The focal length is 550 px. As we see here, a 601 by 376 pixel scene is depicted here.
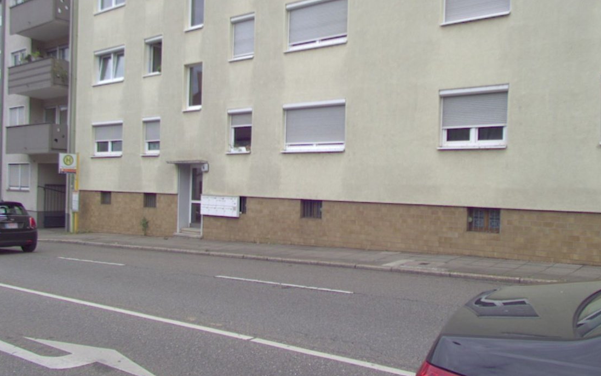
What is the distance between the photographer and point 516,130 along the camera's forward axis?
39.8 ft

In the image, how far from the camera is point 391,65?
14.0 m

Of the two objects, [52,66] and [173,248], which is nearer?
[173,248]

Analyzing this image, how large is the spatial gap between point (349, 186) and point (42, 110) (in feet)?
61.2

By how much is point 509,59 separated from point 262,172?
7.64 metres

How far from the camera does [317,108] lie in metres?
15.6

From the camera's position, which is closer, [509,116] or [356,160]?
[509,116]

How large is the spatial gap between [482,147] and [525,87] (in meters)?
1.52

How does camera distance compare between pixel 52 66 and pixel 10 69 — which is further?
pixel 10 69

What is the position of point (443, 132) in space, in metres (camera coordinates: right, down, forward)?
(3.46, -1.30, 13.31)

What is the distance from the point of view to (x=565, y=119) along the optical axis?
11555 millimetres

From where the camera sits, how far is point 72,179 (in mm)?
23248

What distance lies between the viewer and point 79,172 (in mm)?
23040

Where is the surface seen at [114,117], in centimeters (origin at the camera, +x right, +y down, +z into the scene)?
(-739, -273, 2154)

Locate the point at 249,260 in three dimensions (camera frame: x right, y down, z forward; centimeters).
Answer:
(-131, 178, 1394)

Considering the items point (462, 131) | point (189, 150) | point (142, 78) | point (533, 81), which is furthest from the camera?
point (142, 78)

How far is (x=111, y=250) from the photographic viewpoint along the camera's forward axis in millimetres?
17116

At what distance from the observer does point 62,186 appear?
26.5 metres

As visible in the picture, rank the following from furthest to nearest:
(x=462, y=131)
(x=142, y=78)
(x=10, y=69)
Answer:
1. (x=10, y=69)
2. (x=142, y=78)
3. (x=462, y=131)

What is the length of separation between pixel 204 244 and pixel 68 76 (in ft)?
37.7

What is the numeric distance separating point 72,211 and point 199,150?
7.84 metres

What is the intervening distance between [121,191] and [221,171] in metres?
5.48

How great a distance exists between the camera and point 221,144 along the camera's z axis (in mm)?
17788
